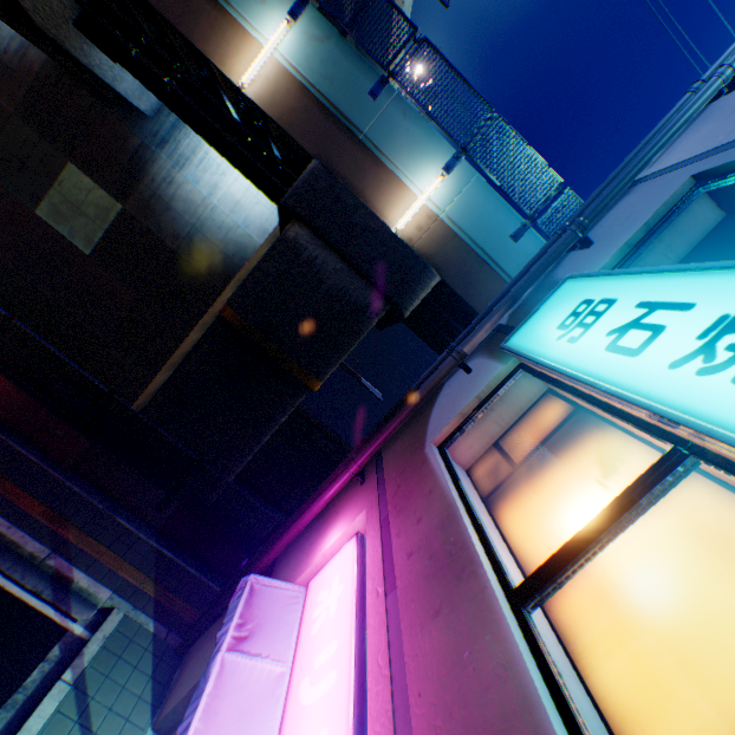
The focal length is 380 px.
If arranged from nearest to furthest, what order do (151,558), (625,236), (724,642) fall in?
1. (724,642)
2. (625,236)
3. (151,558)

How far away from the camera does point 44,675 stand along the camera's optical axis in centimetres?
604

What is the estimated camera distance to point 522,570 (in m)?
3.42

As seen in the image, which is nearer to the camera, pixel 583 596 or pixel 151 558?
pixel 583 596

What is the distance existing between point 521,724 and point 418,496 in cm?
255

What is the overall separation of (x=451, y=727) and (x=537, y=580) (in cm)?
101

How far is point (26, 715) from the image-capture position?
5.57 m

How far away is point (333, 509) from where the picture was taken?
657cm

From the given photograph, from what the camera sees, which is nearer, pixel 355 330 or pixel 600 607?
pixel 600 607

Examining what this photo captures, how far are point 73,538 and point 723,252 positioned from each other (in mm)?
11666

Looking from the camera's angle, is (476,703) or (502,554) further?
(502,554)

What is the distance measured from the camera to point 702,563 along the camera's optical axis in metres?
2.38

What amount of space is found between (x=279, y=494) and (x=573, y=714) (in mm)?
23491

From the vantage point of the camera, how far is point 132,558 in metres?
8.32

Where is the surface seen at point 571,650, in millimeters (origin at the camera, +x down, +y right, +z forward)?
(1973, 1422, 2640)

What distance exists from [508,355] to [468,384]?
2.43 feet

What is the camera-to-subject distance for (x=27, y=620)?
6.42 metres

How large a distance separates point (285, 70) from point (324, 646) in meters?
11.7

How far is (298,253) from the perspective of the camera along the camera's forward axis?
31.0 ft

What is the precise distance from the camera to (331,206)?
916 cm

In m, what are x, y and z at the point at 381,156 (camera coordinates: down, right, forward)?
(-5.42, 0.35, 9.71)

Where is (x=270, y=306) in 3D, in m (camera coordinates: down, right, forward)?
(-1.57, -2.51, 9.72)

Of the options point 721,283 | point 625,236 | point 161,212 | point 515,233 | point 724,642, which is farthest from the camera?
point 161,212
